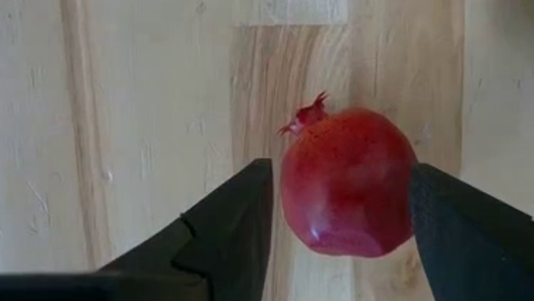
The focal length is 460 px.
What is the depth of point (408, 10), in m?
0.16
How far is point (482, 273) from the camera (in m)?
0.07
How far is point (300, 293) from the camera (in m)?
0.18
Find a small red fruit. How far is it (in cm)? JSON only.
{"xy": [346, 181], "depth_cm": 13.0}
